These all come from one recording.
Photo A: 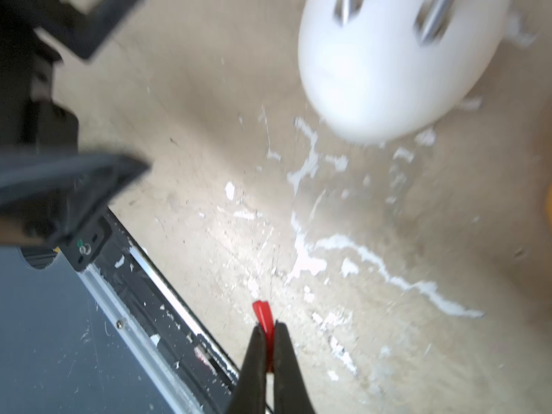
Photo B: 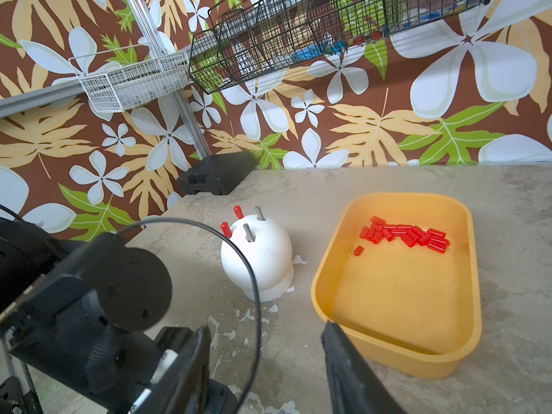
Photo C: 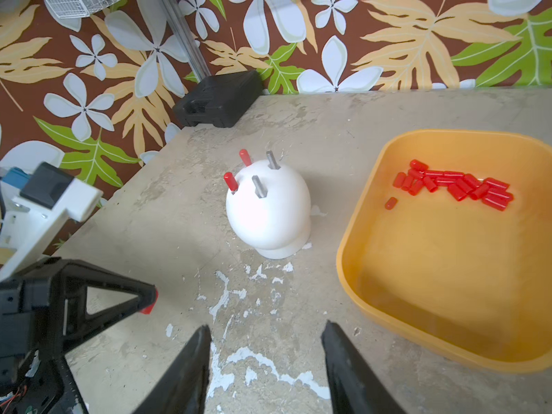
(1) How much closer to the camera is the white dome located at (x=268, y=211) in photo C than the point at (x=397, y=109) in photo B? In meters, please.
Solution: 0.28 m.
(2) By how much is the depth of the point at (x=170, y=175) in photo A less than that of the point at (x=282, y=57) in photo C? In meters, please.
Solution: 0.35 m.
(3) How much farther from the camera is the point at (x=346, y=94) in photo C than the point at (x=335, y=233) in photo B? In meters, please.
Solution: 0.20 m.
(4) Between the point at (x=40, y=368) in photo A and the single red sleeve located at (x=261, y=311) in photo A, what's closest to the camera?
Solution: The single red sleeve located at (x=261, y=311) in photo A.
